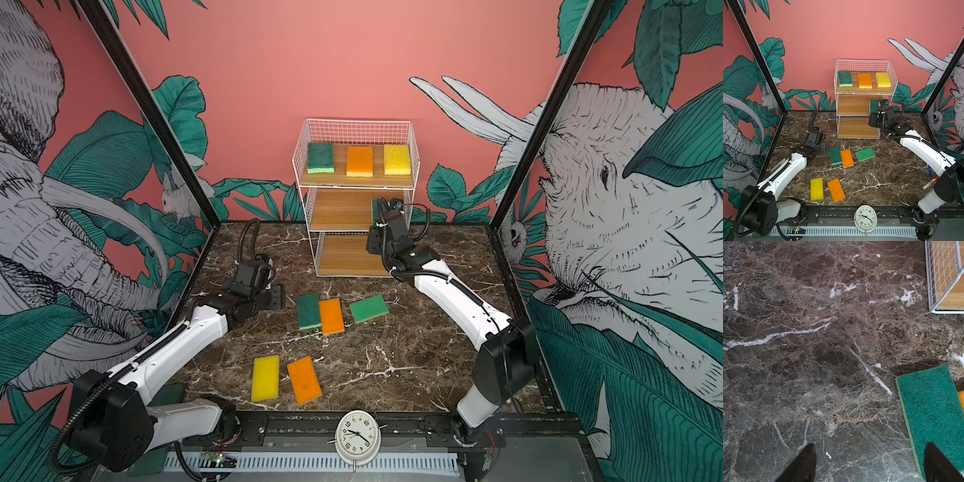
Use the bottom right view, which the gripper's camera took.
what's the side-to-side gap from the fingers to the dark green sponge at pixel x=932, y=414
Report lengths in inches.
3.2 inches to the right, roughly.

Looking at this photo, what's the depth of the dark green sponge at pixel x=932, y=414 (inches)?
Close to 8.1 inches.

